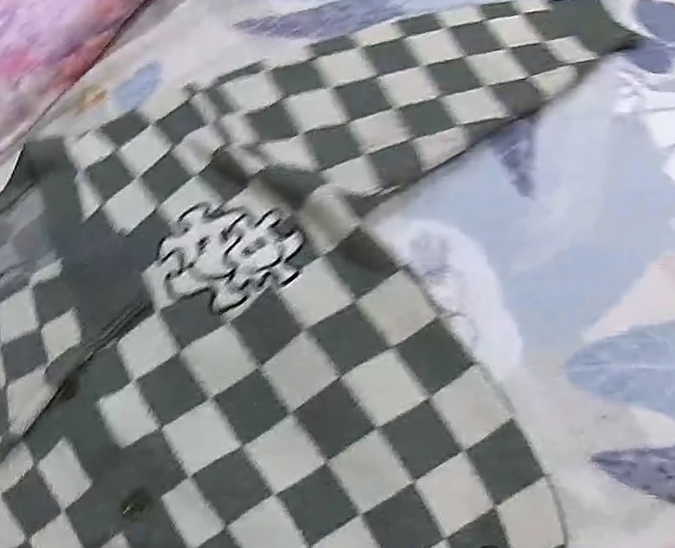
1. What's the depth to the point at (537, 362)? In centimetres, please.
~42.3 cm
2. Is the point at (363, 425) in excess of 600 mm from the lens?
No
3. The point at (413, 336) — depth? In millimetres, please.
~438 mm
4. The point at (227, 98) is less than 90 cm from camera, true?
Yes
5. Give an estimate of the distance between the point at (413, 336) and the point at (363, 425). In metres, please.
~0.078 m
